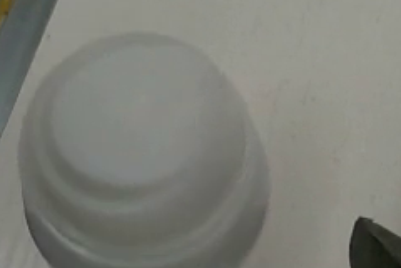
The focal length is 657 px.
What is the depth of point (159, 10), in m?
0.250
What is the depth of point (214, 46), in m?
0.247
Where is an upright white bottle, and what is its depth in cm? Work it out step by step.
Position in the image: (146, 173)
Opposite edges: (27, 222), (253, 121)
Apparent span = √((253 − 27)² + (222 − 121)²) = 248 px
Physical span ≈ 8.8 cm
Depth = focal length × physical span ÷ apparent span = 657 × 8.8 ÷ 248 = 23.3 cm
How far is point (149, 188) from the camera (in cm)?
23.2
